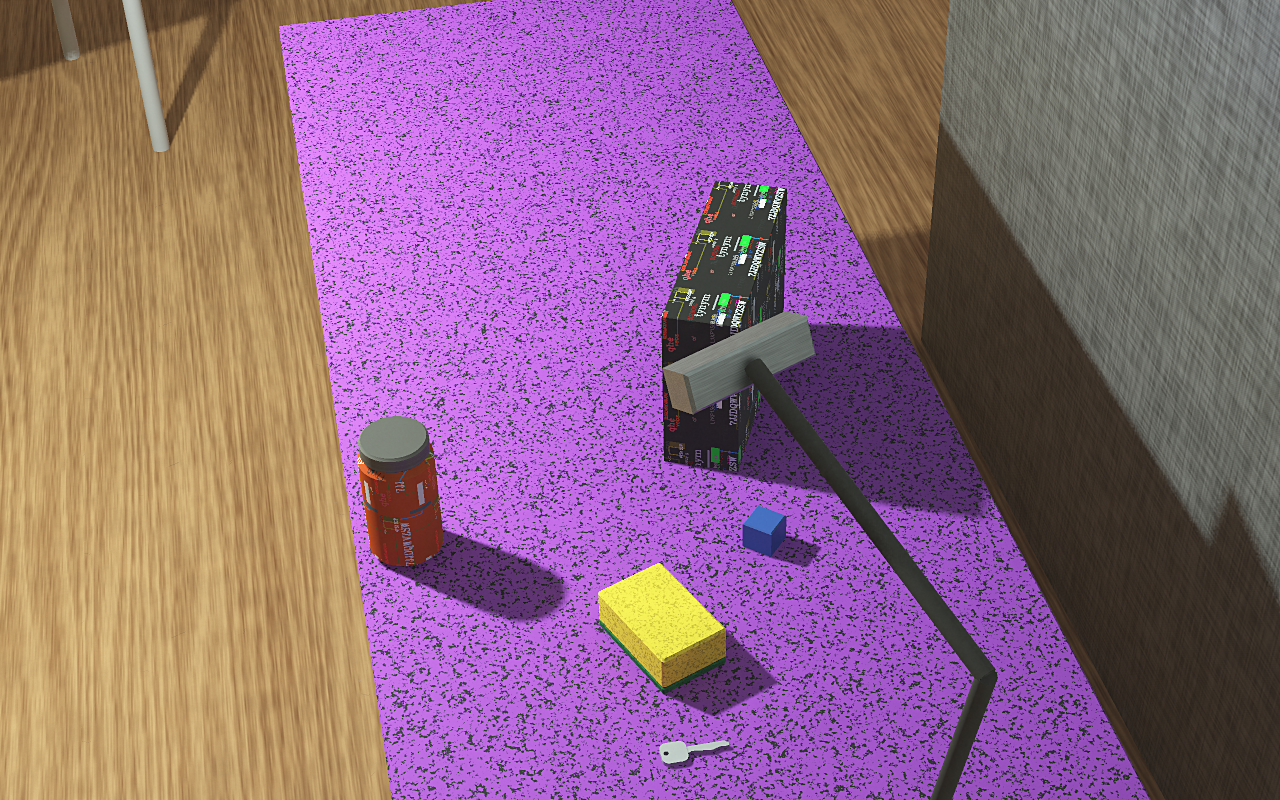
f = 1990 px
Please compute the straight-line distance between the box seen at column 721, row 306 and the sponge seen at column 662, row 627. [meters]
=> Approx. 0.28 m
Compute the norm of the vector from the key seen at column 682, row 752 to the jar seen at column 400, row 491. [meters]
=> Approx. 0.31 m
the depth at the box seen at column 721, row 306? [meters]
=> Approx. 1.62 m
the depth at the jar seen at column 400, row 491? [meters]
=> Approx. 1.56 m
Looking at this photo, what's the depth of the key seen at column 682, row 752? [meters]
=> Approx. 1.46 m
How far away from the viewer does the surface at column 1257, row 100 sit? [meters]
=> Approx. 1.75 m
